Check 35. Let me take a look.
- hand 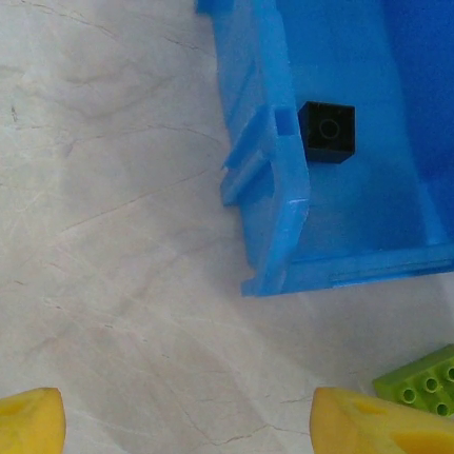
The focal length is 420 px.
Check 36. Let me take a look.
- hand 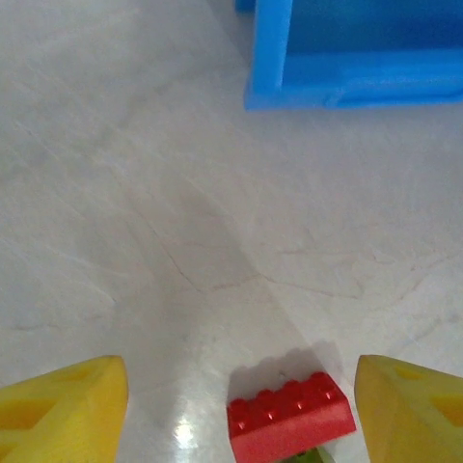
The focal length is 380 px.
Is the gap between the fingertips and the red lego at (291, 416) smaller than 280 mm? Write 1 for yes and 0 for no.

1

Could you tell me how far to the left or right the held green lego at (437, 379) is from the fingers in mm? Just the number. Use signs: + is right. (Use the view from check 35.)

152

